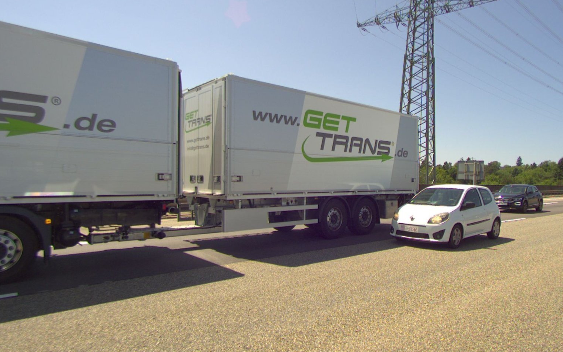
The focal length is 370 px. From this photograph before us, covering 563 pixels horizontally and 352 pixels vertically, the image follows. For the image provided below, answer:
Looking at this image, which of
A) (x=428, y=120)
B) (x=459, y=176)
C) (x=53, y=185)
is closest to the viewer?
(x=53, y=185)

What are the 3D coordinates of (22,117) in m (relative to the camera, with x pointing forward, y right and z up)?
(5.53, -3.75, 0.81)

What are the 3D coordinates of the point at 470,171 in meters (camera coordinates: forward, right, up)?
(34.36, 18.10, 0.45)

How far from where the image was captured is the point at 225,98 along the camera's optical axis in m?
7.63

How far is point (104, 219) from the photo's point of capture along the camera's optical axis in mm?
6453

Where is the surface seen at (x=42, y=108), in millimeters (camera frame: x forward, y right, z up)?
(5698, -3560, 971)

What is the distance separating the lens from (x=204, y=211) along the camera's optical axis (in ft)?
28.2

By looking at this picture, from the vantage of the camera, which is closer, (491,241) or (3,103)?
(3,103)

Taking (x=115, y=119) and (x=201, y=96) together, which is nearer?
(x=115, y=119)

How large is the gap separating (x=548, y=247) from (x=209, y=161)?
26.7 feet

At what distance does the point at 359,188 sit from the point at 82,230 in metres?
6.70

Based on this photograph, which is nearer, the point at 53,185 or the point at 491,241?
the point at 53,185

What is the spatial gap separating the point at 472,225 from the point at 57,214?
28.9ft

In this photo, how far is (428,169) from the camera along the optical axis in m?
66.7

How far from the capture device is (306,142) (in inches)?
353

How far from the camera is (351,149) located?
999cm

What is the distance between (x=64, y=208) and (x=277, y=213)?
5674mm

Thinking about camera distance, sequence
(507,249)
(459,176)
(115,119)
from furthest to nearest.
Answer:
(459,176) → (507,249) → (115,119)

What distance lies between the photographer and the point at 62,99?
5913 millimetres

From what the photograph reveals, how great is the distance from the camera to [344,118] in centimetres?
987

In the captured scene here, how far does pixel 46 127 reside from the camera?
5718mm

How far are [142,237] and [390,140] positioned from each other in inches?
291

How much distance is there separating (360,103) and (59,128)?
7.21m
